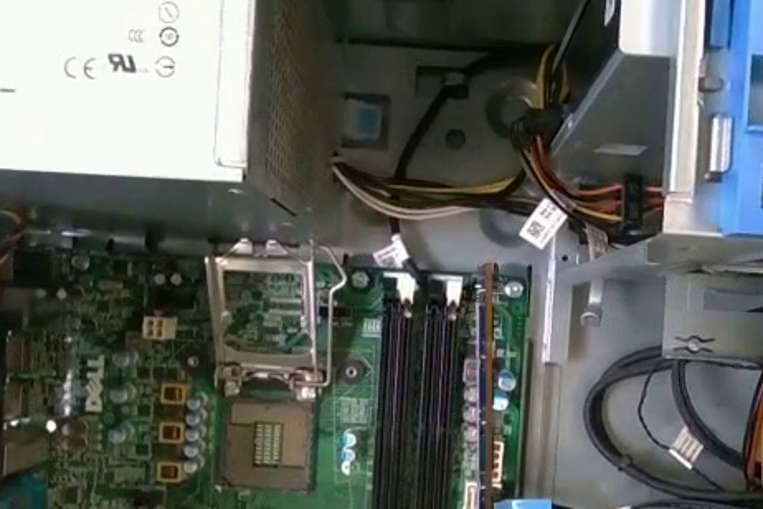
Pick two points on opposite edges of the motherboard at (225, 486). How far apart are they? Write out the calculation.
Actual size ≈ 23.1 cm
Endpoints: (11, 483), (516, 491)
Apparent size = √((516 - 11)² + (491 - 483)²) = 505 px
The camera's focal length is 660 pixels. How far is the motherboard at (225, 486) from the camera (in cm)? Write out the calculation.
Depth = focal length × actual size / apparent size = 660 × 23.1 / 505 = 30.2 cm
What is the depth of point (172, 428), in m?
0.301
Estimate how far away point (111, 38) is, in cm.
16.2
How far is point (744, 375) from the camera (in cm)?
31.8
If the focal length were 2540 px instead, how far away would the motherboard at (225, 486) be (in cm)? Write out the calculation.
Depth = focal length × actual size / apparent size = 2540 × 23.1 / 505 = 116.2 cm
